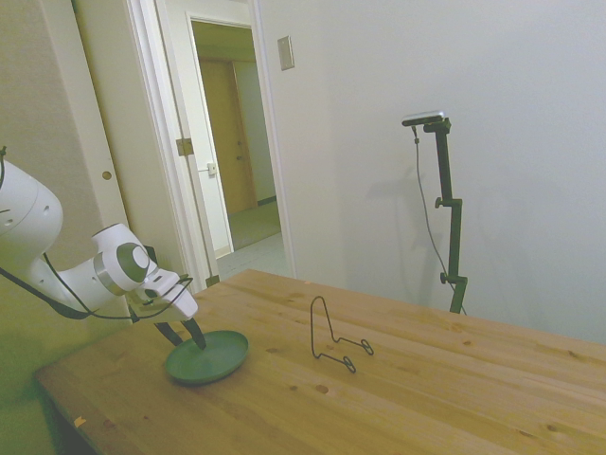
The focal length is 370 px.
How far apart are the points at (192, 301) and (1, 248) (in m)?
0.380
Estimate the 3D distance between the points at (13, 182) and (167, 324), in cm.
52.8
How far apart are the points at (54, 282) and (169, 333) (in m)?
0.322
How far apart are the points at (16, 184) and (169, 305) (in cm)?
42.0
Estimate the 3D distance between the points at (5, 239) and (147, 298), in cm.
34.5
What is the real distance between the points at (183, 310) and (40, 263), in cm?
28.1
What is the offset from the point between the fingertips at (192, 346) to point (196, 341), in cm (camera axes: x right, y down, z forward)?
2.2, -2.6, -4.5
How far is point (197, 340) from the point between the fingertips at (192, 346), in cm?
5.8
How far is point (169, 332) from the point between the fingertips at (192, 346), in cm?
6.7
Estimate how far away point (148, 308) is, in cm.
88.7
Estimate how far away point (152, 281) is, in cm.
82.3
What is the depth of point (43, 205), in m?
0.532
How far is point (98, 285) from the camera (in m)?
0.708
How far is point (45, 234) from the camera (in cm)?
54.6
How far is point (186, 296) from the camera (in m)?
0.825
